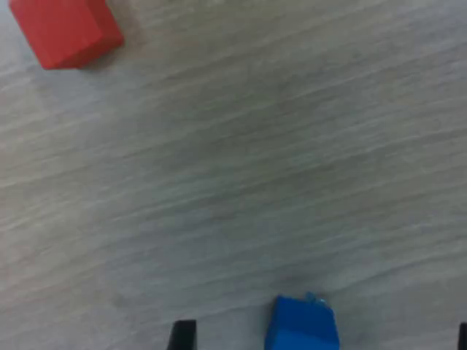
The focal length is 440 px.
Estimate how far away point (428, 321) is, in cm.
19.8
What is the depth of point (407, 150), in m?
0.18
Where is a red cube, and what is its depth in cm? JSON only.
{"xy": [68, 33], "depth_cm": 15.3}
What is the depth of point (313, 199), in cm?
18.8
